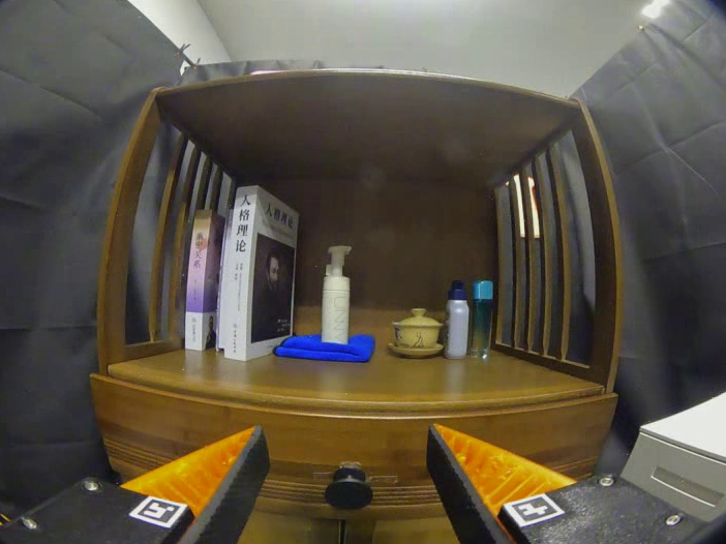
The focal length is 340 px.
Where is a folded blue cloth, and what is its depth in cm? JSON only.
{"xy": [324, 348], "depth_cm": 47.5}
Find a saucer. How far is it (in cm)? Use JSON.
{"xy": [416, 351], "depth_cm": 49.0}
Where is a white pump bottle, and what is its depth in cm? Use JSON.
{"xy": [337, 297], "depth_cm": 52.8}
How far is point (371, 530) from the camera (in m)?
0.238
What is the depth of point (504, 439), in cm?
25.0
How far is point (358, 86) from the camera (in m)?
0.321
